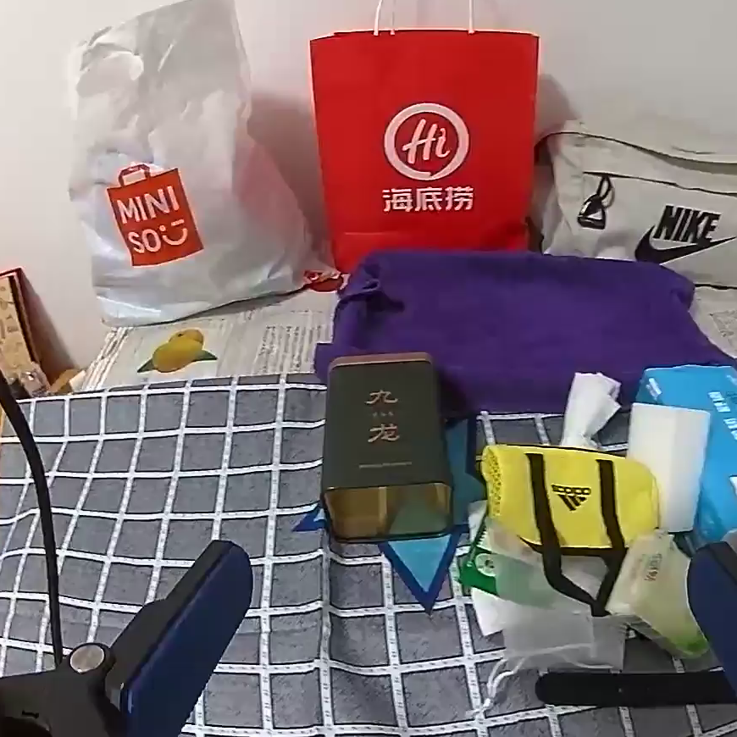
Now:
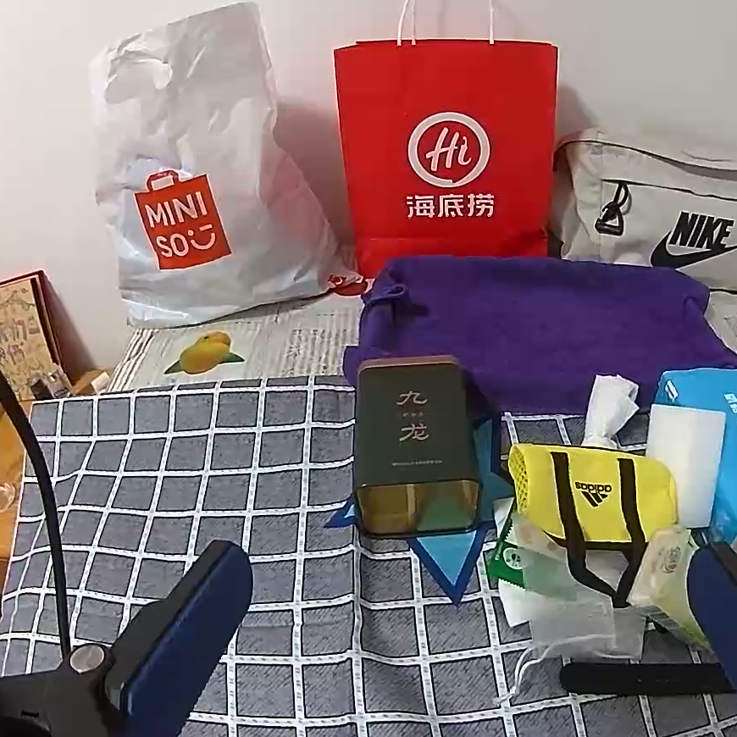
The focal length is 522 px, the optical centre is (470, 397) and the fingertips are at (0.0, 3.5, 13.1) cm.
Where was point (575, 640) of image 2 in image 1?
[552, 650]
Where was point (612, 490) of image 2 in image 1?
[591, 493]
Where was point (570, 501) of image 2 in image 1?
[546, 505]
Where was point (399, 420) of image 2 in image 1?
[369, 420]
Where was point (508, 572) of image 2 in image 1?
[481, 579]
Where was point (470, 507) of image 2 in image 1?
[443, 511]
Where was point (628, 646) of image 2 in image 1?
[608, 656]
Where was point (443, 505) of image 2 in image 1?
[415, 508]
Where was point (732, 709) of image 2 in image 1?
[717, 719]
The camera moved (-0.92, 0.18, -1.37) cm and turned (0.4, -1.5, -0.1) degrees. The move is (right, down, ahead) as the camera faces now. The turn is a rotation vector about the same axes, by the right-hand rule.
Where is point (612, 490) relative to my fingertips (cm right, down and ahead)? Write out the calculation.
Same point in image 1: (591, 493)
Lens distortion: small
Corrected for the turn = (591, 493) rotated by (-0.4, 1.5, 0.1) degrees = (605, 498)
Disparity in y = 498 - 490 = 8 px, too small to triangulate
Depth by eye ≈ 32.3 cm
Right of the camera ≈ 9.1 cm
Down from the camera ≈ 6.0 cm
From the fingertips = (right, down, depth) - fingertips = (9.1, 6.0, 32.3) - (0.0, 3.5, 13.1) = (9.1, 2.5, 19.2) cm
Between the fingers? no
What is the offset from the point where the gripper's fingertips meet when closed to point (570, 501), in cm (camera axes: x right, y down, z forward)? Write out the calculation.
Same point in image 1: (546, 505)
Lens distortion: too large to triangulate
Depth by eye ≈ 30.5 cm
Right of the camera ≈ 6.0 cm
Down from the camera ≈ 6.2 cm
From the fingertips = (right, down, depth) - fingertips = (6.0, 6.2, 30.5) - (0.0, 3.5, 13.1) = (6.0, 2.7, 17.4) cm
Between the fingers? no
